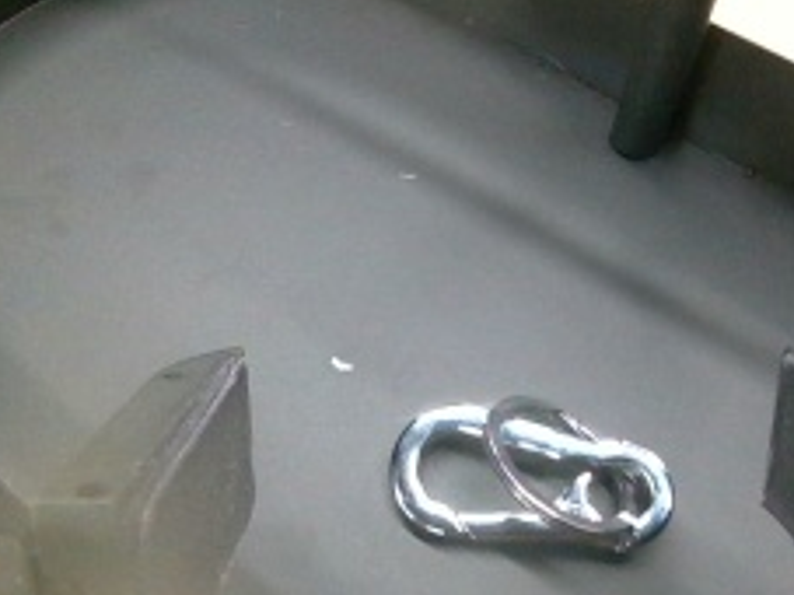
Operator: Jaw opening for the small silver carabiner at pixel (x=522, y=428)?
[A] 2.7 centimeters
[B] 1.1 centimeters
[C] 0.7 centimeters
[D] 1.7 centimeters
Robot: [A] 2.7 centimeters
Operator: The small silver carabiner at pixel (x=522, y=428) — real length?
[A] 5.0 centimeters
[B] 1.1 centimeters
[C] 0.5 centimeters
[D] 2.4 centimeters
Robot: [A] 5.0 centimeters
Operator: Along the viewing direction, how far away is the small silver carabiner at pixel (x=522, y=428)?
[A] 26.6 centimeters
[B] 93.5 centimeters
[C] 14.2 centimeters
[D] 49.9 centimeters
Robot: [C] 14.2 centimeters
